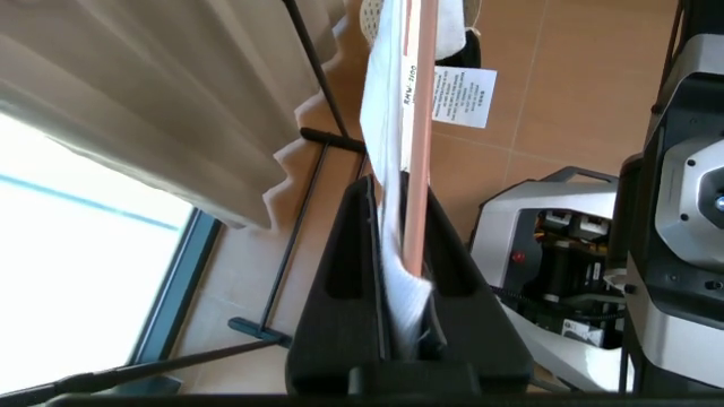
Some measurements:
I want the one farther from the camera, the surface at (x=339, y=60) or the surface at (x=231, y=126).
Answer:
The surface at (x=339, y=60)
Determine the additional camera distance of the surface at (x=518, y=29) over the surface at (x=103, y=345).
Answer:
Approximately 0.30 m
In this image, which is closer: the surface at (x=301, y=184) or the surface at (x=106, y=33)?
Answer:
The surface at (x=106, y=33)
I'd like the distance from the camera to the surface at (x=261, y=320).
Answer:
Approximately 1.27 m
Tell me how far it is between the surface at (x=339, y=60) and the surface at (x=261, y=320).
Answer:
Approximately 1.05 m
